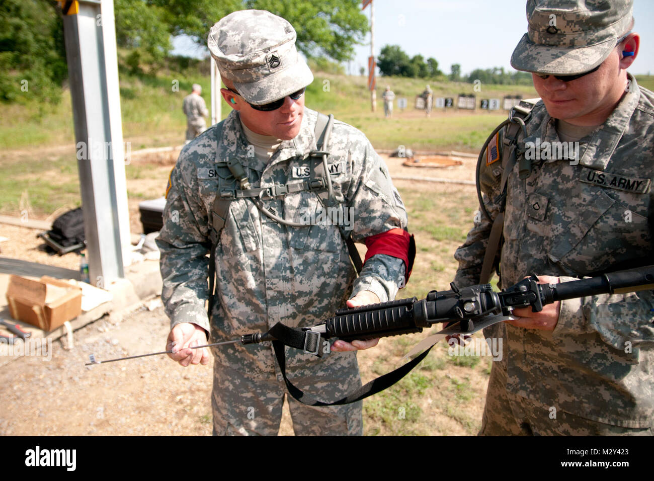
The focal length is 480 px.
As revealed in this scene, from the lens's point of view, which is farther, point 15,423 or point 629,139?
point 15,423

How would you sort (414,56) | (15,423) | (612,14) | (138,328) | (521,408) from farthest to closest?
(414,56), (138,328), (15,423), (521,408), (612,14)

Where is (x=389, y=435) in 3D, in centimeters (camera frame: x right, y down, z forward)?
(41, 128, 315)

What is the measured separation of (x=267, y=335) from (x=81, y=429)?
2.27 meters

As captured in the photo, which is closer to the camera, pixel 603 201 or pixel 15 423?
pixel 603 201

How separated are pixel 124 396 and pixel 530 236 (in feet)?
10.6

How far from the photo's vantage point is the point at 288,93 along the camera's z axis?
72.2 inches

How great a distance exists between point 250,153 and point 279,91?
34 cm

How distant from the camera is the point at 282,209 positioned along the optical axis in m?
2.04

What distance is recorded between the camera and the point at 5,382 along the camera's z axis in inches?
150

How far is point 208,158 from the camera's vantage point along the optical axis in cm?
206

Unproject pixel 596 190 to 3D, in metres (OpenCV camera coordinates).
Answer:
(0.96, -0.18, 1.71)

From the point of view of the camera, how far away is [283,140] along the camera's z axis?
2.01 metres

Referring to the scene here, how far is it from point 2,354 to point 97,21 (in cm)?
303

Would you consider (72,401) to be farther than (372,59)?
No

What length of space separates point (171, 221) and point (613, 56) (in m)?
1.80

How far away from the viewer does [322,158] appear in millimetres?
2020

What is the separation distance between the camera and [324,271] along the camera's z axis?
2.09 m

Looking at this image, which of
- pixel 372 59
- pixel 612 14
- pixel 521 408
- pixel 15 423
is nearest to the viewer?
pixel 612 14

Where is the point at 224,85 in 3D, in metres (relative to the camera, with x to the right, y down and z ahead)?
(-0.43, -0.66, 2.04)

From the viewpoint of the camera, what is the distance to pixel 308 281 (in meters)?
2.08

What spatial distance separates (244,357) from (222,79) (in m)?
1.24

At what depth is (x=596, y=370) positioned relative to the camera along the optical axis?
1.74 m
